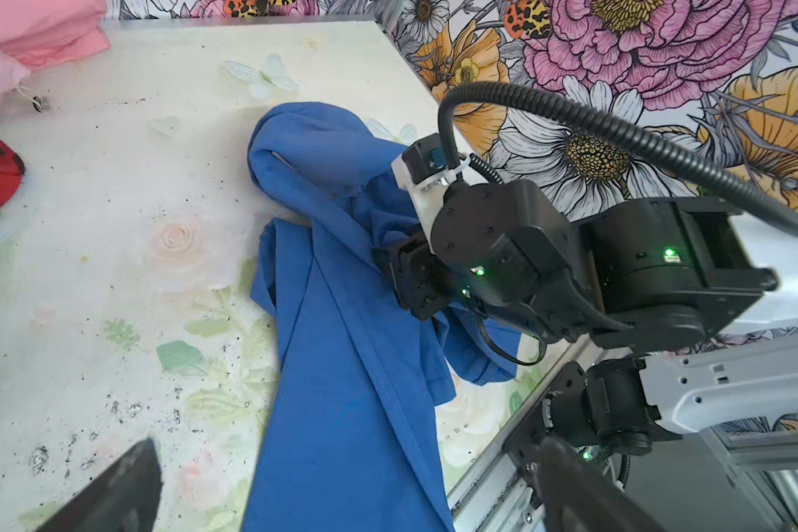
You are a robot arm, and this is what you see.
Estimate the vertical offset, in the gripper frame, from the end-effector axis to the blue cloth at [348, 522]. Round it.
0.31 m down
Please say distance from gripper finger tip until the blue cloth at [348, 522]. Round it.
0.35 m
